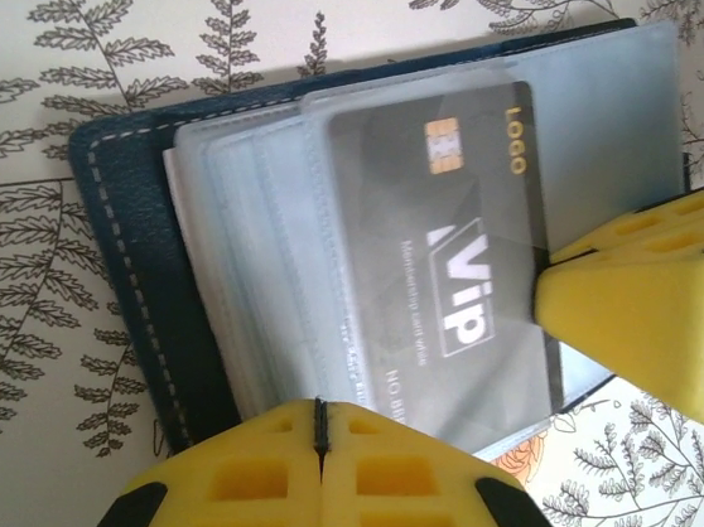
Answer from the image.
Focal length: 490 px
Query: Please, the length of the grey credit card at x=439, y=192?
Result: 8.3 centimeters.
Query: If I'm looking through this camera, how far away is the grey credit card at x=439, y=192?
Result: 10.6 centimeters.
